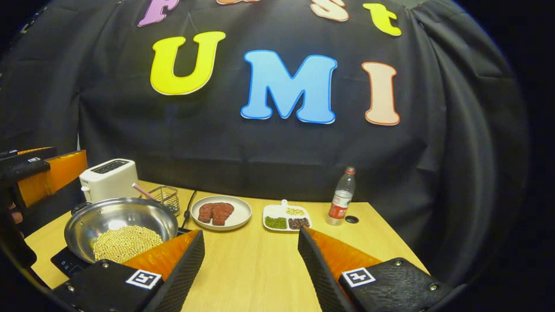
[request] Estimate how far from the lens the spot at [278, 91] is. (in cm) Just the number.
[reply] 64.1
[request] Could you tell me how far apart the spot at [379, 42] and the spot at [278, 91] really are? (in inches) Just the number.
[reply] 22.2
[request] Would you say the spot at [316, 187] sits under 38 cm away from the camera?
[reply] No.
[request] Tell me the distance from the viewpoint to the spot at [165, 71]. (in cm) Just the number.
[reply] 59.5
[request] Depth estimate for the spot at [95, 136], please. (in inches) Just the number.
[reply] 21.8
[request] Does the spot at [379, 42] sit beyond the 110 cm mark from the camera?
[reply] No.
